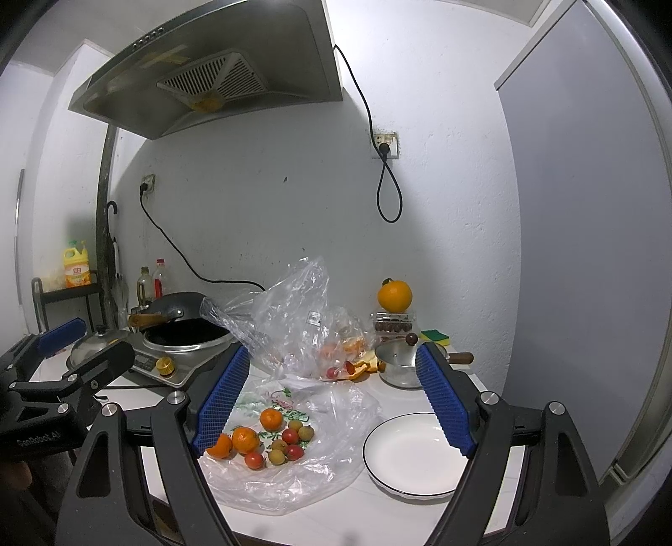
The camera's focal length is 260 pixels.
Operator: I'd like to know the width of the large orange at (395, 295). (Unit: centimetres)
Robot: ~9.6cm
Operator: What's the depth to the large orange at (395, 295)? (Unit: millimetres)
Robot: ~679mm
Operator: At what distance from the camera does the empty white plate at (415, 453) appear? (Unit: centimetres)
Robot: ~30.2cm
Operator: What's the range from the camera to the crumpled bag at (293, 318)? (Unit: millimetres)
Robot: ~564mm
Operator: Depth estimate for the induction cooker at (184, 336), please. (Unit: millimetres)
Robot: ~567mm
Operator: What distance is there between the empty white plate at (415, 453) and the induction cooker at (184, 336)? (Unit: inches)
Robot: ~22.5in
